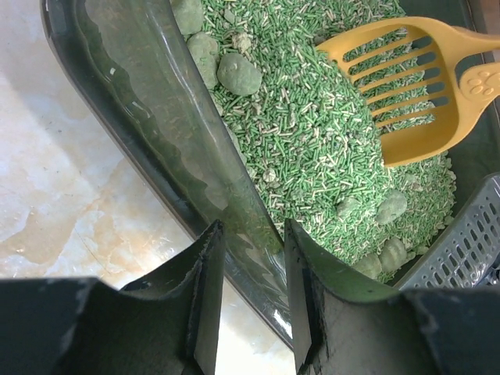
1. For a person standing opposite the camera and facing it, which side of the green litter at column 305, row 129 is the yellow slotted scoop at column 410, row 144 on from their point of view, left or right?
Left
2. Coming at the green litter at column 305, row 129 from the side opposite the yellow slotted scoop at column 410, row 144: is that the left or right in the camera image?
Left
